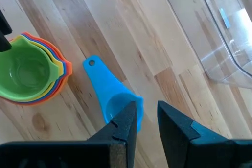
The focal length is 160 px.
[request] Find the left/right offset of the teal-blue cup located at x=116, y=96 relative to the tips of the gripper. Give it in inches.
[reply] left by 1.5 inches
[request] find the forward offset of the teal-blue cup located at x=116, y=96 from the fingertips along the tool axis
Give it in inches.
[reply] roughly 4.9 inches
